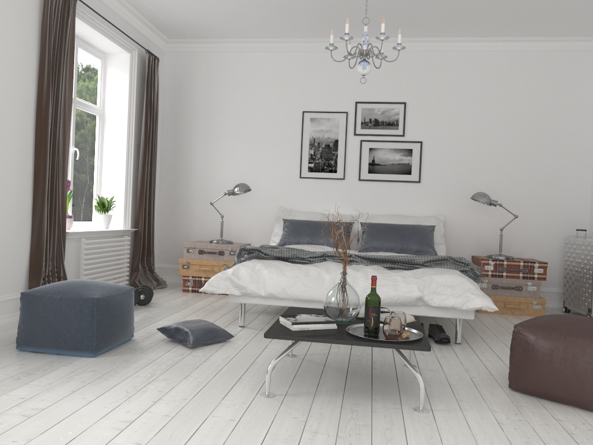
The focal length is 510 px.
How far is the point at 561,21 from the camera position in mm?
5290

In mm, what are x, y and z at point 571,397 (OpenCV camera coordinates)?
(1380, 877, 2579)

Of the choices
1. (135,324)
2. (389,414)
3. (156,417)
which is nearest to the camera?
(156,417)

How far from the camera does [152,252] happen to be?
6.01 meters

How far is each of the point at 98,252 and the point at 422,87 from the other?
158 inches

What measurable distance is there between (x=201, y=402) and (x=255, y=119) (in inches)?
174

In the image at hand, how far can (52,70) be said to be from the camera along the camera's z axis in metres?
4.18

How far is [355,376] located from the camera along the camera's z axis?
2.95m

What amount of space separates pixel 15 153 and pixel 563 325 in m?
3.87

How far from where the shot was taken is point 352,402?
2.54 meters

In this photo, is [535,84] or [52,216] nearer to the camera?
[52,216]

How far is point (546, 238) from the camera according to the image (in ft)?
19.1

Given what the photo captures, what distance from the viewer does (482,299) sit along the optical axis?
3.61m

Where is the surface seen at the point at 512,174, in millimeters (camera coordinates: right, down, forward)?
(2476, -547, 5878)

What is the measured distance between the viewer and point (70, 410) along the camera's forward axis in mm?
2279

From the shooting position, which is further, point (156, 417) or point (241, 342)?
point (241, 342)

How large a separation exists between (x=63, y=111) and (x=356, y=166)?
10.6 feet

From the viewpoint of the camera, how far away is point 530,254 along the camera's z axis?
19.2ft

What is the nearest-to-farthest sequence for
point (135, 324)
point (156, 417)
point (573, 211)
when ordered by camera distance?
point (156, 417) < point (135, 324) < point (573, 211)

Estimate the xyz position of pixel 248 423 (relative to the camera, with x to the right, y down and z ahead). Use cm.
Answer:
(-21, 87, 222)

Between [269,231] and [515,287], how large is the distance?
2.83 meters

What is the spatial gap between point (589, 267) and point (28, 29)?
5.46 meters
